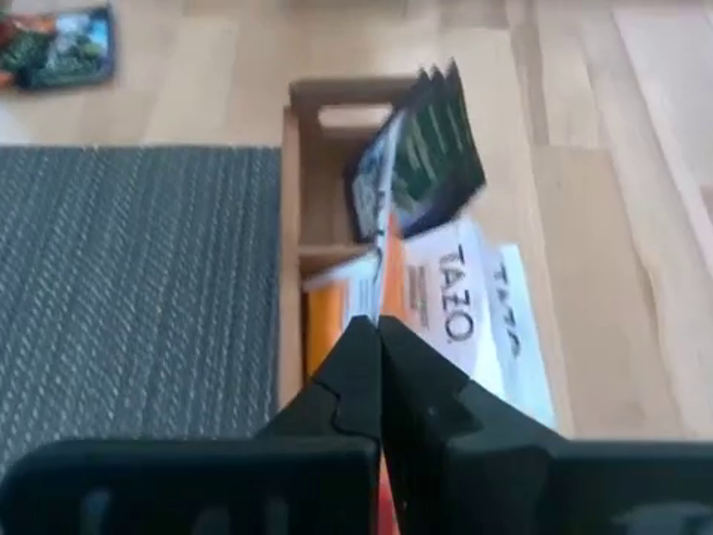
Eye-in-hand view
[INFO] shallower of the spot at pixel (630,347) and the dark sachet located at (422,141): The dark sachet located at (422,141)
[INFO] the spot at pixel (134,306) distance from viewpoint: 235 mm
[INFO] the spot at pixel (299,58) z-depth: 324 mm
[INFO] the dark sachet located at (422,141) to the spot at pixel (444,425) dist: 160 mm
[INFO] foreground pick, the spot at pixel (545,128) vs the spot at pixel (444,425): The spot at pixel (444,425)
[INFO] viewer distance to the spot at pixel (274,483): 34 mm
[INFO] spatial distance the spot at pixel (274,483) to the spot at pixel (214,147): 277 mm
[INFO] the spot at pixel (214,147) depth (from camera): 284 mm
